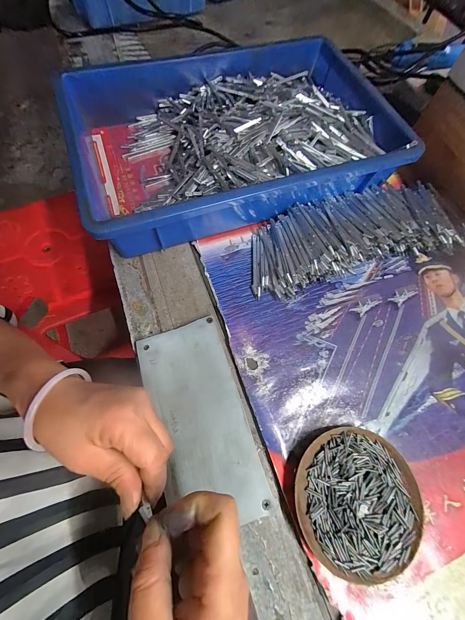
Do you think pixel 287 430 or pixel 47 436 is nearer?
pixel 47 436

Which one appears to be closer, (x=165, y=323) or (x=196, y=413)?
(x=196, y=413)

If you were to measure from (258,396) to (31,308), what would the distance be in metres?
0.481

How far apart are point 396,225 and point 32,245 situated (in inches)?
25.86

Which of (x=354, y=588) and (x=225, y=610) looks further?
(x=354, y=588)

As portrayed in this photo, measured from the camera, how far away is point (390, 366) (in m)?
0.293

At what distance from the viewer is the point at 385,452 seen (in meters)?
0.249

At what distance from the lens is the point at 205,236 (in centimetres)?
33.9

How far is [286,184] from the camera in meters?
0.289

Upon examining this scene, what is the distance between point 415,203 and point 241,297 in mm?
285

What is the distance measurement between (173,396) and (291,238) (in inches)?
9.43

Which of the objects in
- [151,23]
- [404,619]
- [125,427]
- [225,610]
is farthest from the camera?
[151,23]

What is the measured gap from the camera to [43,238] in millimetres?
520

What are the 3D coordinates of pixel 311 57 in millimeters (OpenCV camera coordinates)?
(132, -422, 413)

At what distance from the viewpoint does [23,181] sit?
1.137 metres

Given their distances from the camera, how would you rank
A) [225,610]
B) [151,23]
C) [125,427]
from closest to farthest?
[225,610] < [125,427] < [151,23]

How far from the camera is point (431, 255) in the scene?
0.350 m

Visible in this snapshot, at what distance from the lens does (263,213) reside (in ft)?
1.137

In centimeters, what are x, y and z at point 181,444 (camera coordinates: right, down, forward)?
(-5.1, 13.4, 24.6)

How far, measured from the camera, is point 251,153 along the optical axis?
339 millimetres

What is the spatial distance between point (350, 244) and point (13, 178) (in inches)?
59.79

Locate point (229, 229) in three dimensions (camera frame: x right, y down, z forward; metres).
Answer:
(-0.005, -0.111, 0.341)

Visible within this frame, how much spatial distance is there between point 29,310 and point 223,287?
1.377 ft
